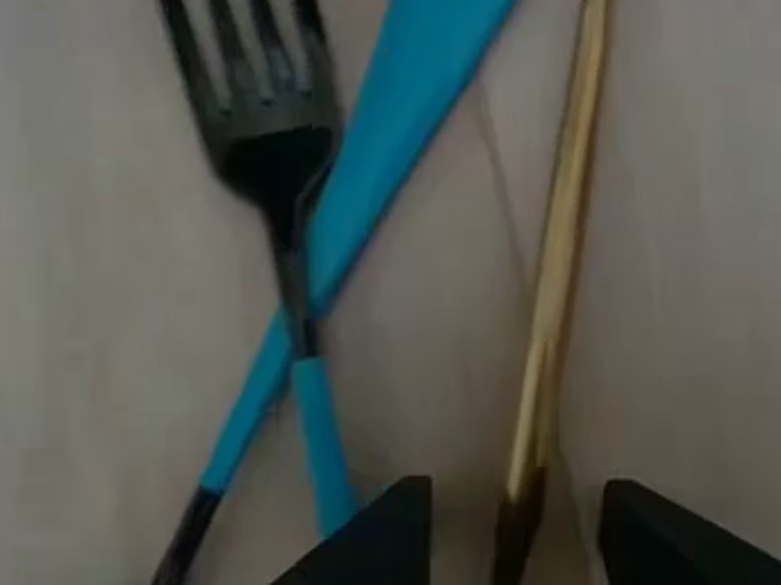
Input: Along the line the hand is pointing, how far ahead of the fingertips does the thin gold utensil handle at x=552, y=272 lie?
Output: 11 millimeters.
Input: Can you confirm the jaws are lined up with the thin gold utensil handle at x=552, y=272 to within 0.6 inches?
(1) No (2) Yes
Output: 1
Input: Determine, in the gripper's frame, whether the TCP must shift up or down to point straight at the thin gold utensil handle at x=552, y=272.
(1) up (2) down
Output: 1
